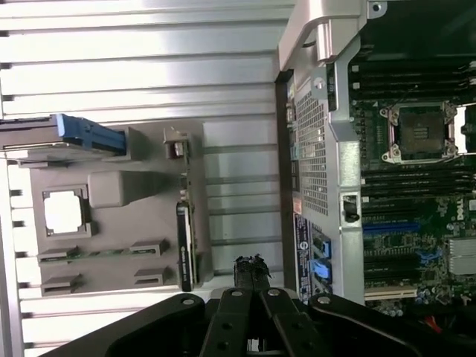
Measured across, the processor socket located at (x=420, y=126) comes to 8.2 centimetres.
